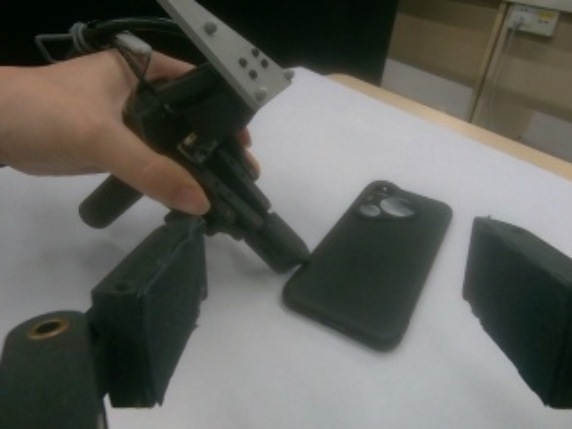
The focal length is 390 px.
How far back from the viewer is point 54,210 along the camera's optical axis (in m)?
0.318

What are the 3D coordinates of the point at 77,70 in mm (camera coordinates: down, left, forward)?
(-74, 106, 202)

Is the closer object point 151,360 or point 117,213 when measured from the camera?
point 151,360

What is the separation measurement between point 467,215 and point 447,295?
0.347 feet

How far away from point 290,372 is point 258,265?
0.278 ft

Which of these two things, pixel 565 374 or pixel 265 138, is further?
pixel 265 138

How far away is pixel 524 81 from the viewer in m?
1.498

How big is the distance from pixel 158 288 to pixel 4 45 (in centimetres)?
91.1

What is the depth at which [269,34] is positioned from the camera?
3.886 feet

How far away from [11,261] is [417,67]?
1.941 m

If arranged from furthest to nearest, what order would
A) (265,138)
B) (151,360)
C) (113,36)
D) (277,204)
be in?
(265,138) > (277,204) > (113,36) > (151,360)

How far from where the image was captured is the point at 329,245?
0.277 meters

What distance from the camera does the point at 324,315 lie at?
23.0 centimetres

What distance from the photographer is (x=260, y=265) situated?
0.273m

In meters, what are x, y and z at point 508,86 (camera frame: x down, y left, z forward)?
(-0.527, -0.918, 1.554)

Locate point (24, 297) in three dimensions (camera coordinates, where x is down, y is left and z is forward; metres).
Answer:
(0.051, 0.161, 0.245)

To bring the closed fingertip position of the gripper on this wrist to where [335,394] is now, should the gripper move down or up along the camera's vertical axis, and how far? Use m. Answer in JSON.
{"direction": "down", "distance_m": 0.086}

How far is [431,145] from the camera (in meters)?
0.439

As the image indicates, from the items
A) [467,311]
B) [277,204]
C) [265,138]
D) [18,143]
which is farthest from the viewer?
[265,138]

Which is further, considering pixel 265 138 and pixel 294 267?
pixel 265 138

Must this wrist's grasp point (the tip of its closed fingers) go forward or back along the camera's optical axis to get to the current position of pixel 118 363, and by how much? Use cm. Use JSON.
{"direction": "back", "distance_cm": 4.6}

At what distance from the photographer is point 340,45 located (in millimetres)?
1473

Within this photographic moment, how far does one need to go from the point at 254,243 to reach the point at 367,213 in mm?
107

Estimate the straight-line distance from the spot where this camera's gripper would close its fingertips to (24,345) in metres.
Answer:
0.076

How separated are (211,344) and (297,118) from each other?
333 millimetres

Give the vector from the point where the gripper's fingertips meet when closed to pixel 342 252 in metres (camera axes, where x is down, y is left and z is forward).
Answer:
(0.020, -0.026, 0.160)

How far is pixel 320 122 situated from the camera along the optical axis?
48.0 centimetres
